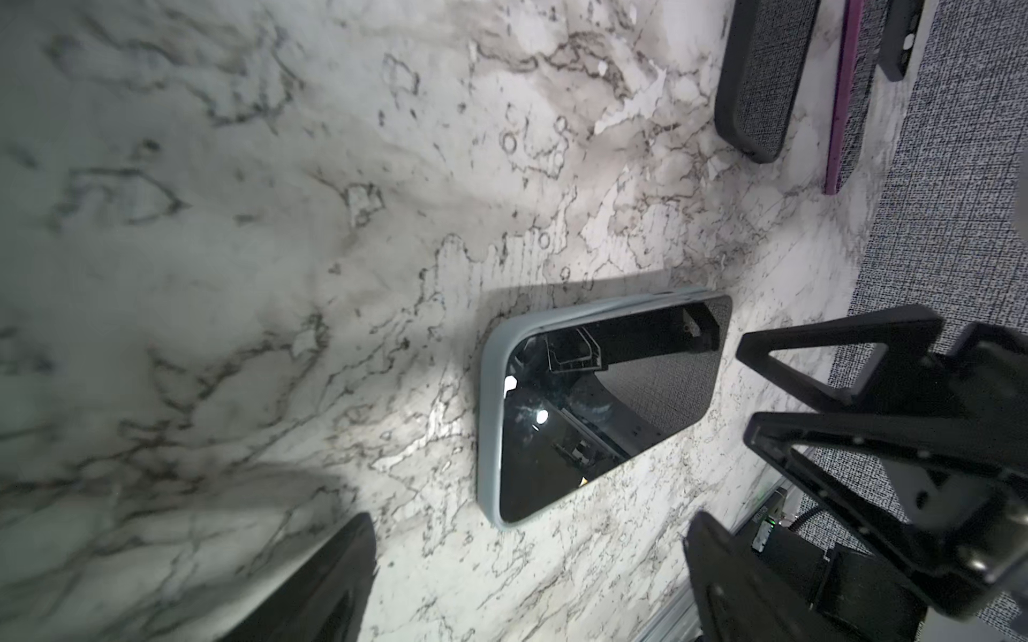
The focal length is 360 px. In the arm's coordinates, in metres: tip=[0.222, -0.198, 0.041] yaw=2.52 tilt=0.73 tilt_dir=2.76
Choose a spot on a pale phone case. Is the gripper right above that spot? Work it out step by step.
Pale phone case: pixel (489, 389)
Spot straight below the gripper: (453, 465)
Gap right in the picture ≈ 0.010 m
Gap up in the picture ≈ 0.026 m
Picture right, in the arm's axes = (cos(yaw), sin(yaw)) = (cos(2.52), sin(2.52)) = (-0.813, 0.582)
Picture up, in the arm's axes = (-sin(yaw), cos(yaw)) = (-0.582, -0.813)
Move = gap right × picture right + gap up × picture up = 0.010 × (-0.813, 0.582) + 0.026 × (-0.582, -0.813) = (-0.023, -0.015) m
Target = tip + move = (0.222, -0.198) + (-0.023, -0.015) = (0.199, -0.213) m
Length of the move = √((-0.023)² + (-0.015)²) = 0.027 m
Lined up (within 0.02 m)? 0.027 ≥ 0.02, so no
